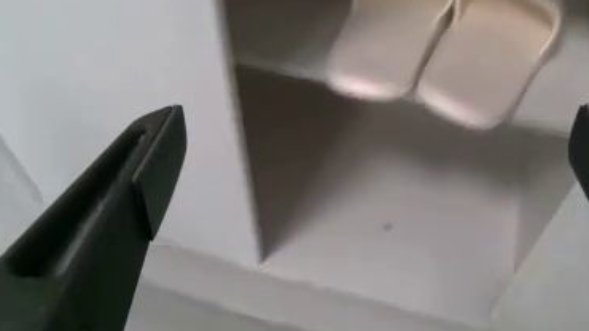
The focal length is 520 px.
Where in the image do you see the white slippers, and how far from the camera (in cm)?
(381,51), 40.4 cm

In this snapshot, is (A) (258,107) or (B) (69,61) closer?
(B) (69,61)

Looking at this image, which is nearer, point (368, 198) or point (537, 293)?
point (537, 293)

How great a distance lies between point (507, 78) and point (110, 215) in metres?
0.347

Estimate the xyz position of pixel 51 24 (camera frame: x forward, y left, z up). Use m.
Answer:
(0.361, 0.162, 0.095)

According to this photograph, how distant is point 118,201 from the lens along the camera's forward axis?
0.097 m

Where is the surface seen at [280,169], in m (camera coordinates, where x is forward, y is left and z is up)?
(0.604, 0.015, -0.004)

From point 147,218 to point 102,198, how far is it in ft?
0.042

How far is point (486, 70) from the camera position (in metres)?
0.381

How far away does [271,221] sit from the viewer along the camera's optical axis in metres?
0.567

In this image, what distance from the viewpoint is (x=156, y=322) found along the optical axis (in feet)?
2.194

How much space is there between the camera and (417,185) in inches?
22.69

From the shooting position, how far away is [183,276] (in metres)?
0.681

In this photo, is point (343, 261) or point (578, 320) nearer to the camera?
point (578, 320)

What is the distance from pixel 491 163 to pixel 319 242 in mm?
220

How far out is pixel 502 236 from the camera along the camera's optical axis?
1.739 ft

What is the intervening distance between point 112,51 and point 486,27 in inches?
11.35

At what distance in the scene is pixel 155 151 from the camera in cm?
11.2
